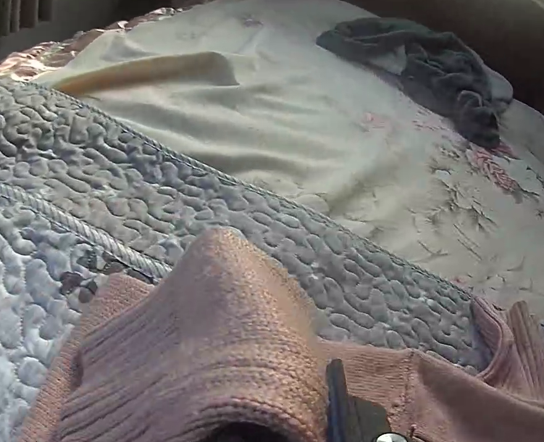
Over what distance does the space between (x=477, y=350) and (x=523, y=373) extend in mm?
63

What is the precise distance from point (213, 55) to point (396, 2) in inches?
43.85

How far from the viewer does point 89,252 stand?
0.276m

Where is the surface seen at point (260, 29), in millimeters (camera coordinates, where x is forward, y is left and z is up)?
(905, 40, 504)

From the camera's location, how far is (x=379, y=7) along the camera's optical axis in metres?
1.339

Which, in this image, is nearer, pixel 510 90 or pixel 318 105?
pixel 318 105

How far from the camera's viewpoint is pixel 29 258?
0.824ft

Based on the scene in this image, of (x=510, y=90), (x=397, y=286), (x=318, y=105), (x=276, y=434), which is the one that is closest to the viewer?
(x=276, y=434)

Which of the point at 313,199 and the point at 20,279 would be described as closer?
the point at 20,279

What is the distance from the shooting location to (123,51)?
573 mm

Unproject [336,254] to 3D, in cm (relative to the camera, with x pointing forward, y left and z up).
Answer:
(37.3, -6.4, -3.3)

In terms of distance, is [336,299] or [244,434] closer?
[244,434]

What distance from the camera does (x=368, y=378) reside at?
0.277m

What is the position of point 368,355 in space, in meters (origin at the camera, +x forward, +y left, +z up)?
(0.290, -0.079, -0.109)

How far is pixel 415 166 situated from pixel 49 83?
1.910 feet

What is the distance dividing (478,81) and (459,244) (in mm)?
829

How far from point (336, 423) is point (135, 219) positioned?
29.1 centimetres

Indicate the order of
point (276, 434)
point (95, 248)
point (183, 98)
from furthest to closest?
point (183, 98), point (95, 248), point (276, 434)

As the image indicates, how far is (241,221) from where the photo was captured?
35.4 cm

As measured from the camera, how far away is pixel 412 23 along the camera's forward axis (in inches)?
42.39

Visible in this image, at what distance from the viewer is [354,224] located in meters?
0.427

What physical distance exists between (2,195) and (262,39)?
0.725 metres

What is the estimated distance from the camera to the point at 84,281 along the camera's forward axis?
25.6 cm
